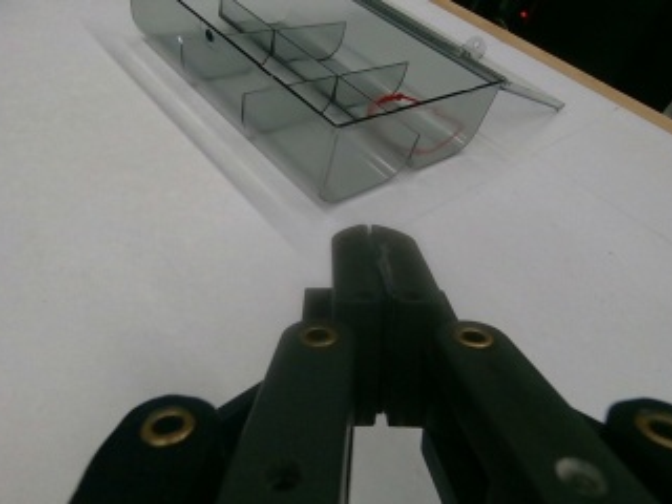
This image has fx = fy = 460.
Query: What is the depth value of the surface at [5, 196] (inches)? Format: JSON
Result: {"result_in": 6.8}
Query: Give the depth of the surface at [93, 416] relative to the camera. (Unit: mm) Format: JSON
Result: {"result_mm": 127}
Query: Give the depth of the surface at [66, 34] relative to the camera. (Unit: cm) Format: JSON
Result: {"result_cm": 26.6}
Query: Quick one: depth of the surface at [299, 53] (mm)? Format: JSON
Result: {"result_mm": 294}
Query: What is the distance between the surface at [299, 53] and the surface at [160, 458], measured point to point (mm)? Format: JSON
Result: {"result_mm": 286}
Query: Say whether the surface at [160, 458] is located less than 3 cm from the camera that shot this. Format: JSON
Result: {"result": false}
